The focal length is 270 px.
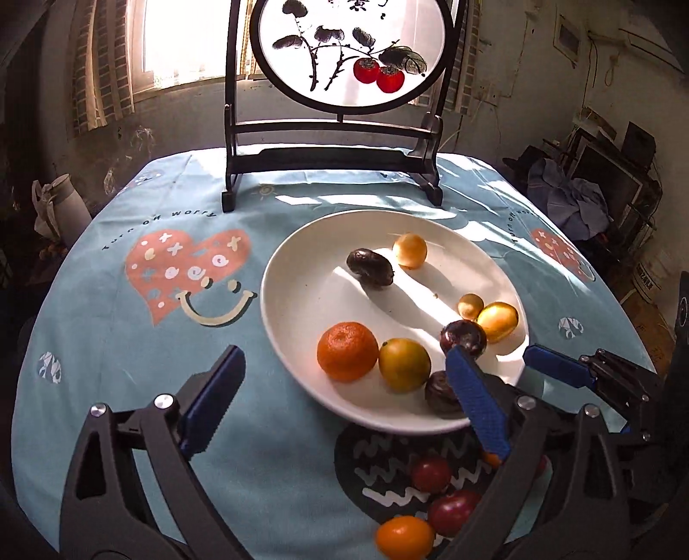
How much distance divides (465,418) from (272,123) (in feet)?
1.398

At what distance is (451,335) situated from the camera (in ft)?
0.690

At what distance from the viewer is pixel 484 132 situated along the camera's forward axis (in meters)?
1.008

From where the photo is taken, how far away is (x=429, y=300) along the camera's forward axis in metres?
0.261

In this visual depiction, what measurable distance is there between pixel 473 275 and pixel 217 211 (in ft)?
1.154

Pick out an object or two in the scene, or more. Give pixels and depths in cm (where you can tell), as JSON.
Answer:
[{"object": "round painted screen", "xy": [353, 56], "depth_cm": 29.4}, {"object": "blue cloth", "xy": [108, 345]}, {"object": "small orange fruit", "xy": [404, 537]}, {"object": "plate", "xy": [293, 310], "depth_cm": 22.7}]

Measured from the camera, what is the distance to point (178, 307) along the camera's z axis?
0.708 feet

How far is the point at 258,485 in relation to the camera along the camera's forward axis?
12.9cm

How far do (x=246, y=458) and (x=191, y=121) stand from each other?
1070 millimetres

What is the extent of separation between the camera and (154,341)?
0.186 m

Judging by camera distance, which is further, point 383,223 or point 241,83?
point 241,83

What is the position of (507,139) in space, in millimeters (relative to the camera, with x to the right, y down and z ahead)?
(841, -689, 1048)

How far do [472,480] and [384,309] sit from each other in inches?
7.02

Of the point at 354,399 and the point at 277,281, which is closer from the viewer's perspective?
the point at 354,399

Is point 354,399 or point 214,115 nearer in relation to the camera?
point 354,399

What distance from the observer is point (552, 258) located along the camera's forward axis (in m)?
0.344

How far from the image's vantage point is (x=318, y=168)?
41.4 cm

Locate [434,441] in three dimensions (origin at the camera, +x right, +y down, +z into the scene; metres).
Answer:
(0.069, 0.130, 0.165)
